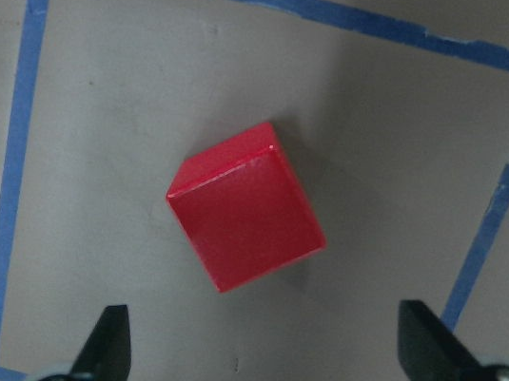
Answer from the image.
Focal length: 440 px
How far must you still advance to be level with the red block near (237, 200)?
Roughly 15 mm.
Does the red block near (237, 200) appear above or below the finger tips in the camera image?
Above.
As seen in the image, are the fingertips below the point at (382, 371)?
No.
